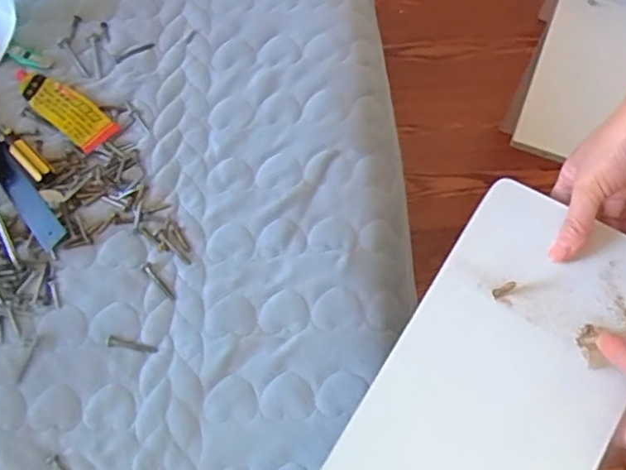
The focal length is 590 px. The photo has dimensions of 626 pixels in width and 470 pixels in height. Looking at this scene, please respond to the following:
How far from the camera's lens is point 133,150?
0.539 meters

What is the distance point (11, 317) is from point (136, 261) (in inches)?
4.27

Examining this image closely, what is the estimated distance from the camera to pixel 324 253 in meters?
0.486

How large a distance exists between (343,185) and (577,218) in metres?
0.195

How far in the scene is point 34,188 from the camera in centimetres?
52.5

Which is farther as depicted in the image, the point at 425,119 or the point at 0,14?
the point at 425,119

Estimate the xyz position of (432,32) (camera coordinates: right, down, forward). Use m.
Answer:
(0.231, -0.392, 1.135)

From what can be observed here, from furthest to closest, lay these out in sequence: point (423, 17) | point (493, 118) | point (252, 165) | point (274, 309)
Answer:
point (423, 17) → point (493, 118) → point (252, 165) → point (274, 309)

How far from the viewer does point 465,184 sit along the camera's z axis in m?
0.973

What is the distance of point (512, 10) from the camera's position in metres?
1.116

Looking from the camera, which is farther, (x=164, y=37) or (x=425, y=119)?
(x=425, y=119)

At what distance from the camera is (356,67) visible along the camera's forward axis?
0.564 meters

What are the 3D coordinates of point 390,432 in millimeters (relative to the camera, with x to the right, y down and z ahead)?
(53, 135, 403)

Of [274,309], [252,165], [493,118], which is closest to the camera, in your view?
[274,309]

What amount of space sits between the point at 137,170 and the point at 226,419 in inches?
9.19

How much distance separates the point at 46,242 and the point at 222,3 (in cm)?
28.7

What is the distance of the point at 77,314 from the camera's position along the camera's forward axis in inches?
19.21

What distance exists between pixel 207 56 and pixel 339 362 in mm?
317

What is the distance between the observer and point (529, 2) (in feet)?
3.640

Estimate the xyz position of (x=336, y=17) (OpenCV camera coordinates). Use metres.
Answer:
(0.024, -0.213, 0.578)

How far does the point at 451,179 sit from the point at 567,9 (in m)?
0.319

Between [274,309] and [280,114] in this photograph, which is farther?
[280,114]

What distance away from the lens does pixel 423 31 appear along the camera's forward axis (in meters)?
1.138
